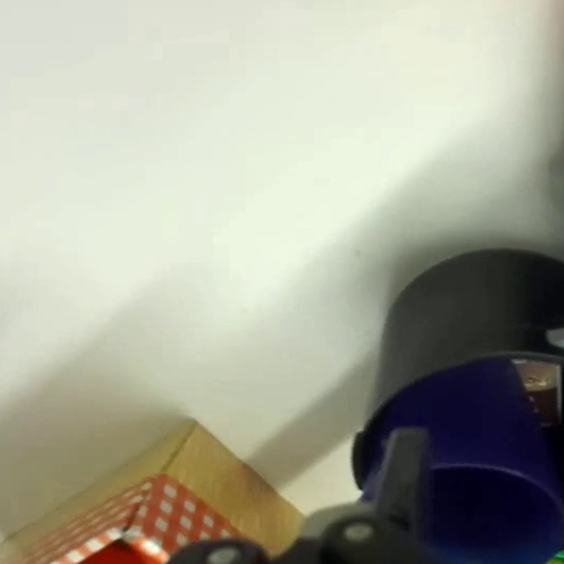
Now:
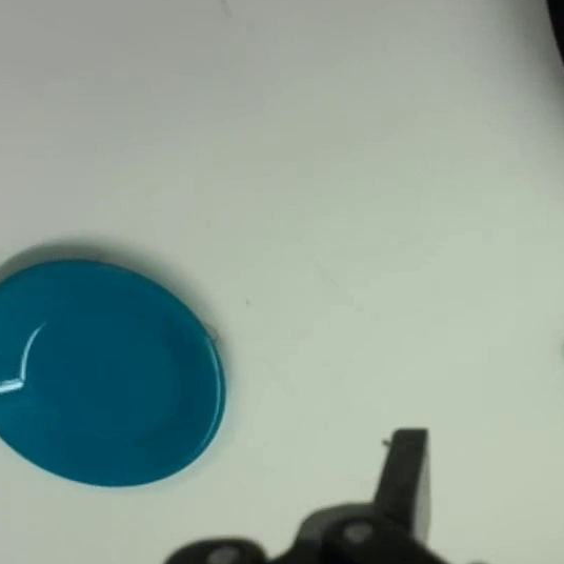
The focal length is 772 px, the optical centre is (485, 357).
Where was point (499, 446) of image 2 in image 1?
[209, 23]
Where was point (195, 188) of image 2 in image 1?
out of view
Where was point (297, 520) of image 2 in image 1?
[28, 170]
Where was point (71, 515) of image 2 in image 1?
out of view
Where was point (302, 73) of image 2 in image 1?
out of view
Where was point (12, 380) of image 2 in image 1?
out of view
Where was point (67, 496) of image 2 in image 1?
out of view
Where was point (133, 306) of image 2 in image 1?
out of view
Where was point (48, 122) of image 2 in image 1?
out of view
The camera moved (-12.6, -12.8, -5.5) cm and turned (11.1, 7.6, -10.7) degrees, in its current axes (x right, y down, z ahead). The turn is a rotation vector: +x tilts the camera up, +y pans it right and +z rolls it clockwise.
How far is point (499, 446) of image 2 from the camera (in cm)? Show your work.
In image 1: (209, 23)
Lens distortion: small
Corrected for the turn = (209, 23) rotated by (-11.1, -7.6, 10.7) degrees = (165, 123)
Shift in x = 165 - 499 = -334 px
Pixels from centre = 165 - 485 = -320 px
Depth = (focal length × move right - pixels from centre × move ahead) / shift = (772 × (-12.6) - (-320) × (-5.5)) / (-334) = (-9727.2 - 1760) / (-334) = -11487.2 / (-334) = 34.4 cm
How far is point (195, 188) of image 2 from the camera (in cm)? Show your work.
In image 1: out of view, so can't triangulate
Depth ≈ 29.1 cm
